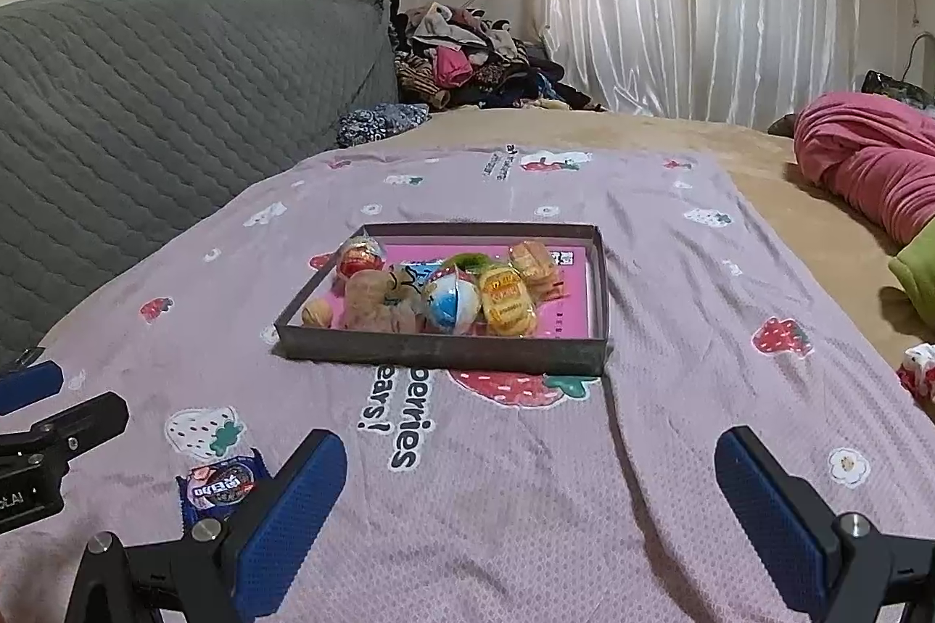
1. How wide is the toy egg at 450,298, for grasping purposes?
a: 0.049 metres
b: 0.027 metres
a: 0.049 metres
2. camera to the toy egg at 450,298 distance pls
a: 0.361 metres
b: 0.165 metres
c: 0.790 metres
a: 0.361 metres
